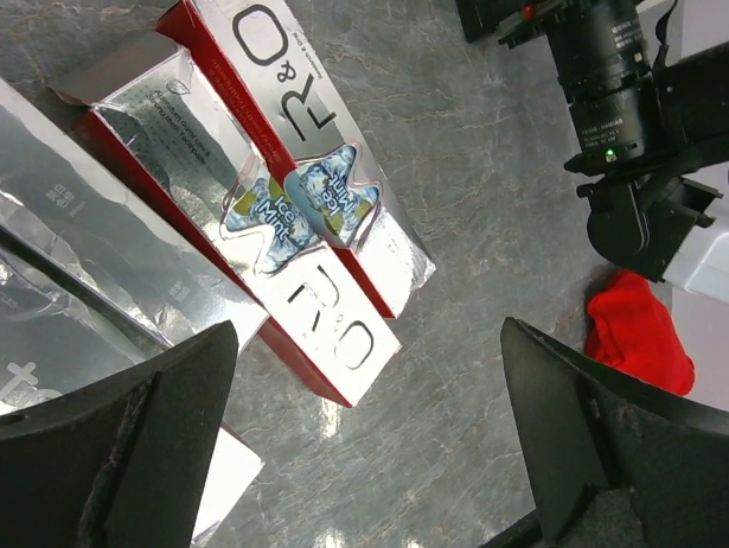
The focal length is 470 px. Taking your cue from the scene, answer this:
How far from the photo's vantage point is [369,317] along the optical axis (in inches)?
10.13

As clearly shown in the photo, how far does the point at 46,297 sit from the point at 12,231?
26 millimetres

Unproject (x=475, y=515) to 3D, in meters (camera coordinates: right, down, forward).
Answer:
(0.096, 0.208, 0.396)

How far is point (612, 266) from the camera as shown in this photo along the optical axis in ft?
1.798

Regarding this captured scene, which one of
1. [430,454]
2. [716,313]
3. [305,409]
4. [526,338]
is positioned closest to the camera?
[526,338]

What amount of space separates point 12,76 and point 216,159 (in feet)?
0.270

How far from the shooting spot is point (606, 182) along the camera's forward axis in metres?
0.323

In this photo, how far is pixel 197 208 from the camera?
0.195 meters

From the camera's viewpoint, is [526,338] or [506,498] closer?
[526,338]

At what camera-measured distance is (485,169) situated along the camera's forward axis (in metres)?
0.381

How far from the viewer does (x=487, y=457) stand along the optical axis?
0.402 metres

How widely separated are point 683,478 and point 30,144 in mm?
191

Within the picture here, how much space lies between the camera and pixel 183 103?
0.619 feet

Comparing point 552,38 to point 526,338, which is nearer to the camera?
point 526,338

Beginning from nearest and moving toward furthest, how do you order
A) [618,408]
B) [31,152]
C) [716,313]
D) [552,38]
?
1. [618,408]
2. [31,152]
3. [552,38]
4. [716,313]

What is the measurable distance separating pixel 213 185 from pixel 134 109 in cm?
4.0

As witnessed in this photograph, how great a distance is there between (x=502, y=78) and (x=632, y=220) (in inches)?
6.50

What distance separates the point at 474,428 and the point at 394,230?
0.698 ft

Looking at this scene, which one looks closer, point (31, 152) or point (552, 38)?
point (31, 152)

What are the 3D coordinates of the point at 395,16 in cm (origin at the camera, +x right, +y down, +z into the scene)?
(2.1, -17.4, 31.1)

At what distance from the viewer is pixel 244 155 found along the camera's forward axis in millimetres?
207

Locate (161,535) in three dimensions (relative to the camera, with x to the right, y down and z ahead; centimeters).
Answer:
(-4.3, 5.6, 9.9)

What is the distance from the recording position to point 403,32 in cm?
31.7
